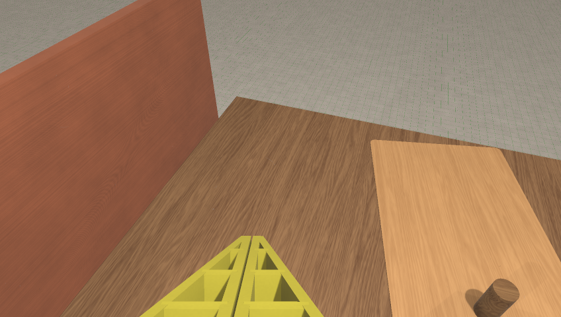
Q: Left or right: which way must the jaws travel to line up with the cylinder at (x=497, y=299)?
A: right
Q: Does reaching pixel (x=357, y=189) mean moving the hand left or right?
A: right
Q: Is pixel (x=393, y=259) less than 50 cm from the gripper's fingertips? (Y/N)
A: Y
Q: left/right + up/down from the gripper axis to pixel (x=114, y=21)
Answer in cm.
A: left: 19.5 cm and up: 17.1 cm
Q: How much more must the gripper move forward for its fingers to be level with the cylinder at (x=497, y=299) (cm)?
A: about 17.3 cm
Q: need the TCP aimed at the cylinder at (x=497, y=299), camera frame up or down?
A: down
